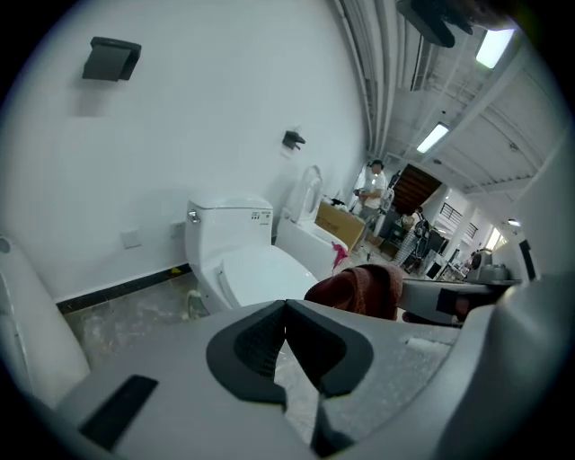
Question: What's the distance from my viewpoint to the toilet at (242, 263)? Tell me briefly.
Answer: I'd say 18.6 in.

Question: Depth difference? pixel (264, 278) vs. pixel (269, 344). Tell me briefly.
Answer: Close to 14.9 in.

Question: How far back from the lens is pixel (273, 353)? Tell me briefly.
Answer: Pixel (273, 353) sits about 3.4 in away.

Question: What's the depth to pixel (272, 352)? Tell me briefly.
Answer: Depth: 3.3 in.

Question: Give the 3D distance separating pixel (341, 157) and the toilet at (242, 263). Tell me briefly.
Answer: That's roughly 98.2 in.

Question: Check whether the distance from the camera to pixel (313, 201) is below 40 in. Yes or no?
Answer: No.

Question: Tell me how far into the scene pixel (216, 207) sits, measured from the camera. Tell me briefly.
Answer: 18.1 in or so.

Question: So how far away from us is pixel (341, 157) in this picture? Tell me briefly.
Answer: Roughly 85.0 in.

